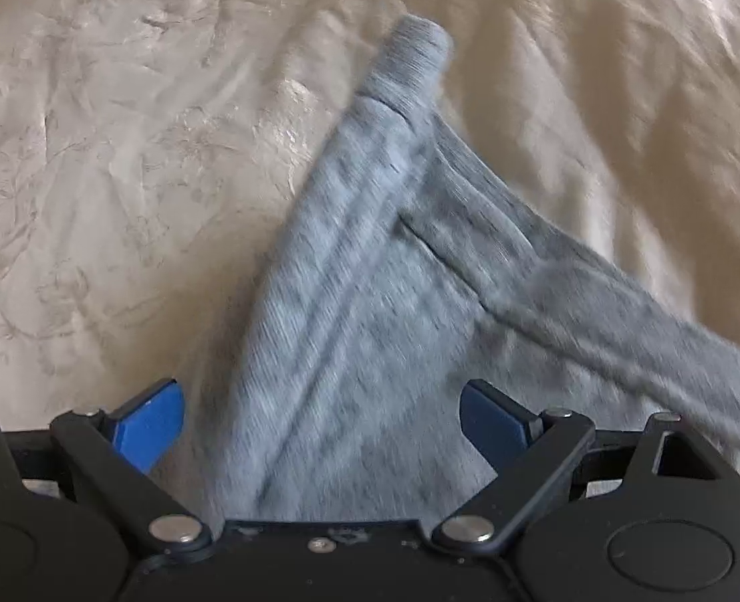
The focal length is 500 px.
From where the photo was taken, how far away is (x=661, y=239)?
0.235m

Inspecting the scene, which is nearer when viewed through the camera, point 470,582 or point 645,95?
point 470,582

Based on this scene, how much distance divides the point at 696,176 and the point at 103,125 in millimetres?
423

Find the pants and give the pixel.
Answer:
[365, 308]

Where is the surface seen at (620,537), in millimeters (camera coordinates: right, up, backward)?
(34, -31, -55)

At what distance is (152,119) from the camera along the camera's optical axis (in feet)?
1.100

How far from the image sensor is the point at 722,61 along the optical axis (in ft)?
0.758

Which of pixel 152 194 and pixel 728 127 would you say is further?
pixel 152 194

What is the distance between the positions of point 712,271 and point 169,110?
0.378 m

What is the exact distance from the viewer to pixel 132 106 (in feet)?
1.133

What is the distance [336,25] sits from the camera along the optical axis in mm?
326

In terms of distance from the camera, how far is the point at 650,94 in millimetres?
245

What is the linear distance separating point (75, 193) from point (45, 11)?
1.193 ft

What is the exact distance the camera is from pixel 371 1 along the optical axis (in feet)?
1.045

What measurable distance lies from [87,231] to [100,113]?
117mm

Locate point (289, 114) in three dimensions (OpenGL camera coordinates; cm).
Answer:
(-5.3, 12.4, -31.3)

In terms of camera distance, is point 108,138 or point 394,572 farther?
point 108,138

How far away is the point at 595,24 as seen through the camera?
253 mm
